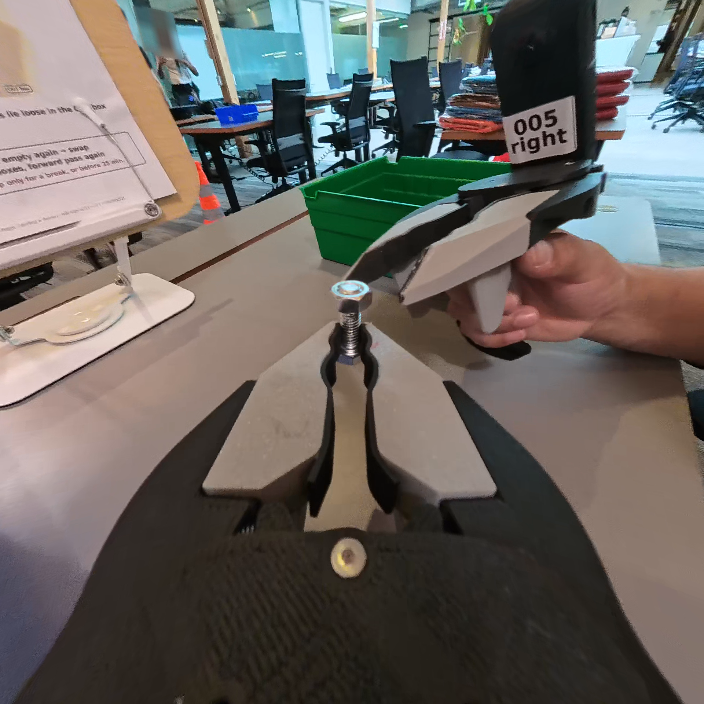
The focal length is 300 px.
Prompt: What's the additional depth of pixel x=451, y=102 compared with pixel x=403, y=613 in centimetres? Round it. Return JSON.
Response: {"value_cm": 142}

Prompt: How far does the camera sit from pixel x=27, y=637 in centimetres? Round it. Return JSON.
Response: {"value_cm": 16}

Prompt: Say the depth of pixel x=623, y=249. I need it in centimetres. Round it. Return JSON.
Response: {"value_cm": 41}

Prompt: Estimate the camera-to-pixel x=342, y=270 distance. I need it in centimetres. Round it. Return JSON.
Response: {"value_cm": 43}

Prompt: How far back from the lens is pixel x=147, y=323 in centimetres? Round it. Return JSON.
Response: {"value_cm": 36}

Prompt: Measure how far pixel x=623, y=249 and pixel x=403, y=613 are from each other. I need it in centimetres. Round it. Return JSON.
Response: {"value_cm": 55}

